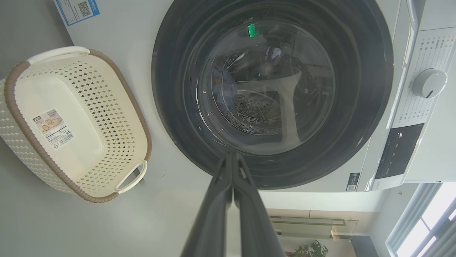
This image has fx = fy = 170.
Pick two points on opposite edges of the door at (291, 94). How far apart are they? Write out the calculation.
True size ~ 43.4 cm
Opposite edges: (153, 94), (389, 94)
Size in pixels = 389 - 153 = 236 px
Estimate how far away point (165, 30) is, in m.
0.292
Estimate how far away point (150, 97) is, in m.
0.404
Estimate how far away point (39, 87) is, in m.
0.323
